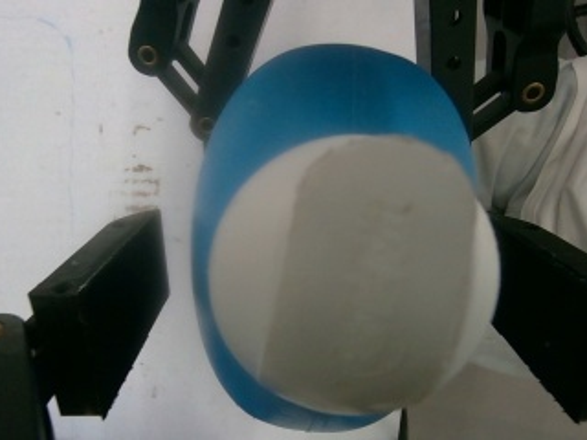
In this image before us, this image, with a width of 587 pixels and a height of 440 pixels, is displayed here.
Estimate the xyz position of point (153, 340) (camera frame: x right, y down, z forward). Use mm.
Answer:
(-125, 106, 347)

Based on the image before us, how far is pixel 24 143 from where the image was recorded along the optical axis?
13.00 inches

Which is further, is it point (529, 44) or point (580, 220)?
point (580, 220)

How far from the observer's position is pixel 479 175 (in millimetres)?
478

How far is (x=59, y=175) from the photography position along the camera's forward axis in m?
0.333

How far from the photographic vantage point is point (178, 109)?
0.325 meters

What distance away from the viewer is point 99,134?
329 millimetres

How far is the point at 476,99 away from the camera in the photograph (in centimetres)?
9.0

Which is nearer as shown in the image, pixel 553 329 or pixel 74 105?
pixel 553 329

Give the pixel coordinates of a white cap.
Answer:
[349,275]

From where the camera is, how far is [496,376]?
1.036m

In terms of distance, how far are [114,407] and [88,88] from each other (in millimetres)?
282

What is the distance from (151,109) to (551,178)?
1.357 ft

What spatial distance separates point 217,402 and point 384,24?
1.146ft

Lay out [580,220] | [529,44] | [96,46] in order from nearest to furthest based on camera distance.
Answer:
[529,44], [96,46], [580,220]

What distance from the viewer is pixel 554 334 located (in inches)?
3.76

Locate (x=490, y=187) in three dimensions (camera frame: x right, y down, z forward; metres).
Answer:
(0.235, -0.038, 0.484)

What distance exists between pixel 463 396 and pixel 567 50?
891 mm
